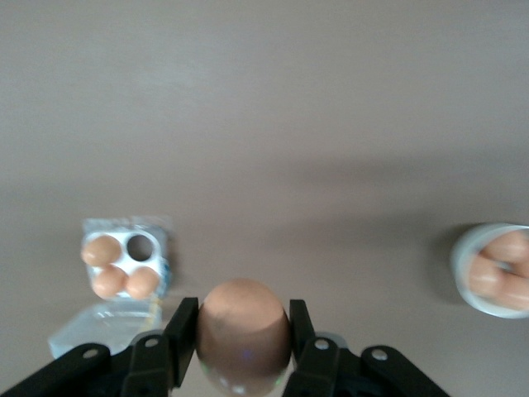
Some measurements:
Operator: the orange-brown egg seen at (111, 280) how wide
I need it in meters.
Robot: 0.044 meters
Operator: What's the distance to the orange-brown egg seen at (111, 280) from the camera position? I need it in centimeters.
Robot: 42.1 centimeters
